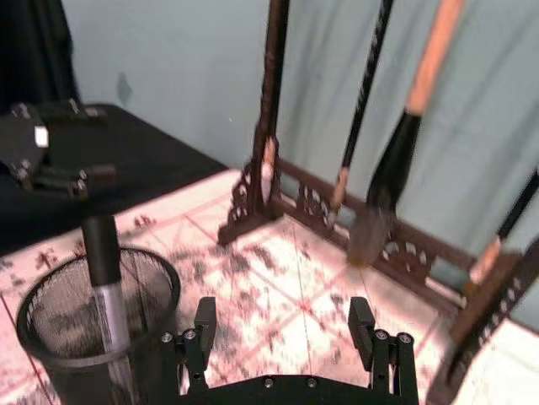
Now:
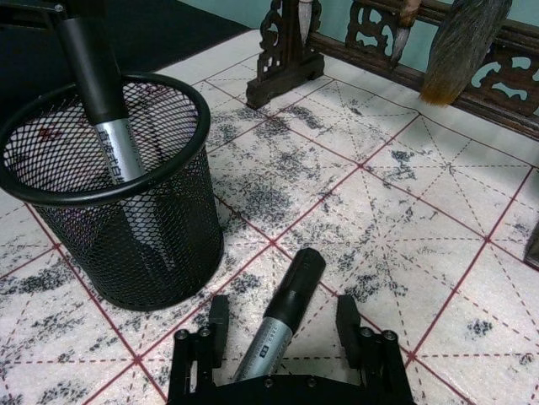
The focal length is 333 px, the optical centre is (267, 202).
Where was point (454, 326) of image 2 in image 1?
out of view
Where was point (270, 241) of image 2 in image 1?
[221, 376]
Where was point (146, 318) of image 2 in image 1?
out of view
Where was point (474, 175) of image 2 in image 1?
[393, 320]
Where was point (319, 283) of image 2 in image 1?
out of view
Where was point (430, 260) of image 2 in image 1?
out of view
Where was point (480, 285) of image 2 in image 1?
out of view
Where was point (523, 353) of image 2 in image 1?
out of view
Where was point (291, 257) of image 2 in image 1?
hidden
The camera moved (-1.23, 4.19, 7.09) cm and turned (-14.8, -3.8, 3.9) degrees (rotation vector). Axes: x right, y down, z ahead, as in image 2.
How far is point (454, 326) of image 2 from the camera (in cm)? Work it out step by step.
In image 1: out of view, so can't triangulate
Estimated depth ≈ 17.7 cm
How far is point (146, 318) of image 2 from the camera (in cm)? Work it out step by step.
In image 1: out of view, so can't triangulate
Estimated depth ≈ 18.1 cm
